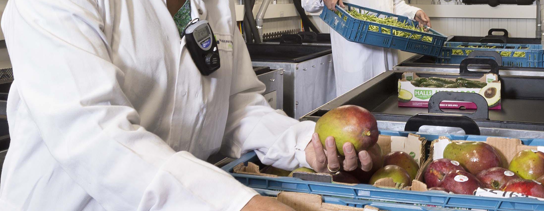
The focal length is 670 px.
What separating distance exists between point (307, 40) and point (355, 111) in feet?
20.0

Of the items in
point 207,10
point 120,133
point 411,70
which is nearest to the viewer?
point 120,133

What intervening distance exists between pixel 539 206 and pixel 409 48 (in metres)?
2.67

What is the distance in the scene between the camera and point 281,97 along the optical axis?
4.87 metres

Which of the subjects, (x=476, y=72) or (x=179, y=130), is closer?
(x=179, y=130)

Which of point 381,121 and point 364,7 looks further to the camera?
point 364,7

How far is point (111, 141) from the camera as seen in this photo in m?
1.09

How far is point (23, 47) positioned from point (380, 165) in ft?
2.47

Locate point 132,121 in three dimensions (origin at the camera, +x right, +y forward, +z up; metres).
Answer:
(-0.24, 1.17, -0.03)

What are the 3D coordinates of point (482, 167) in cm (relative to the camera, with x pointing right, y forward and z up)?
(45, 140, -13)

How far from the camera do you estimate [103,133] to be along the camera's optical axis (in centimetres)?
109

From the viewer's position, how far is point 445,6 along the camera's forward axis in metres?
7.88

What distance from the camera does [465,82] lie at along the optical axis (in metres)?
2.73

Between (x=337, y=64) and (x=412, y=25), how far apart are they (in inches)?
42.9

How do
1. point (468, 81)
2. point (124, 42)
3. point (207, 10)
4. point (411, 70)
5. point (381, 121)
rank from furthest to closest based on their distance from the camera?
point (411, 70), point (468, 81), point (381, 121), point (207, 10), point (124, 42)

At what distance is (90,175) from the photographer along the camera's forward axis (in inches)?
43.7

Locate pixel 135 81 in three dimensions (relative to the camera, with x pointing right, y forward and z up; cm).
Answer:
(-26, 133, 5)

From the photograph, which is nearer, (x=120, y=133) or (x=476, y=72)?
(x=120, y=133)

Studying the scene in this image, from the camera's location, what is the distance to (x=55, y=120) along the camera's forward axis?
1112mm

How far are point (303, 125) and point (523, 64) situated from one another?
106 inches

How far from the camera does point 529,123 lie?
6.48 ft

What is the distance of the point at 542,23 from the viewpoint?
194 inches

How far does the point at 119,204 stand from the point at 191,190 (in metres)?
0.14
